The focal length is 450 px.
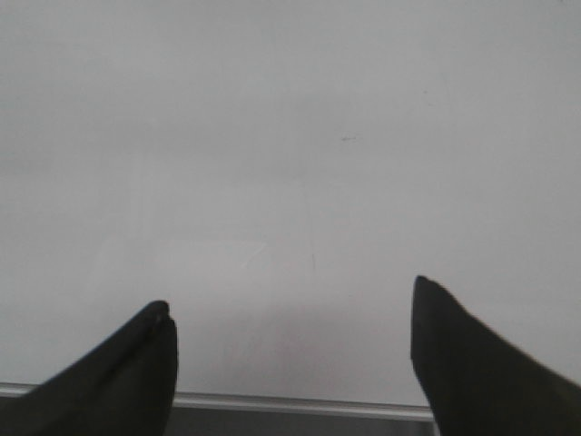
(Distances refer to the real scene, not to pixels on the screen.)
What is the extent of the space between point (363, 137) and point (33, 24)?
0.213 metres

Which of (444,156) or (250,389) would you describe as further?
(250,389)

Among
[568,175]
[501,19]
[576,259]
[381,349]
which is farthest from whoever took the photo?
[381,349]

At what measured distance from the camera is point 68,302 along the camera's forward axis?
366 millimetres

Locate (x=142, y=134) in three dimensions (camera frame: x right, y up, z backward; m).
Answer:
(-0.096, 0.048, -0.298)

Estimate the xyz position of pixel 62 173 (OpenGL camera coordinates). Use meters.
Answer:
(-0.157, 0.024, -0.314)

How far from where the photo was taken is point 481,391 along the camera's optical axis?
0.263 feet

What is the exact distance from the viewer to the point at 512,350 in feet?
0.278

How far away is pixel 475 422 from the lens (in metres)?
0.083

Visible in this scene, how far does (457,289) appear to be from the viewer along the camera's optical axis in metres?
0.335

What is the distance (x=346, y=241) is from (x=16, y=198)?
24.0 cm

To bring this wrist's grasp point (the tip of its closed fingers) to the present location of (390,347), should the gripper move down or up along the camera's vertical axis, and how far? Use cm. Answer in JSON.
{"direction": "down", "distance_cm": 8.1}

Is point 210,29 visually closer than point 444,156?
Yes

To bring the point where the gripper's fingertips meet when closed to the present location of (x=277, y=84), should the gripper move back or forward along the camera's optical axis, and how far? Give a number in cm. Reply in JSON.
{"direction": "forward", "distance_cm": 16.1}

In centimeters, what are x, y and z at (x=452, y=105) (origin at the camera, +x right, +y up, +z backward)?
(10.1, 6.2, -27.6)

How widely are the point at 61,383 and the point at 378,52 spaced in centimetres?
24.3

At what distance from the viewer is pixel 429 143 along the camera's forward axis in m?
0.288

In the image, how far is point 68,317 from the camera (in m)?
0.372

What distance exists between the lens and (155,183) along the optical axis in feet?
1.025

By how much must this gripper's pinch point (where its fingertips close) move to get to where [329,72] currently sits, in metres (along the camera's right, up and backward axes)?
(0.023, 0.114, -0.155)

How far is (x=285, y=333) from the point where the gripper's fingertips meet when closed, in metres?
0.258

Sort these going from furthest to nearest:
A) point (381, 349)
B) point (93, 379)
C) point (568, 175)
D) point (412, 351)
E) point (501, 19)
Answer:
point (381, 349) > point (568, 175) > point (501, 19) > point (412, 351) > point (93, 379)

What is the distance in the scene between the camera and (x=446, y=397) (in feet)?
0.316

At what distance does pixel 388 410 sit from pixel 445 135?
249mm

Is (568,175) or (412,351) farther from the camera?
(568,175)

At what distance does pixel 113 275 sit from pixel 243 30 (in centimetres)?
21.0
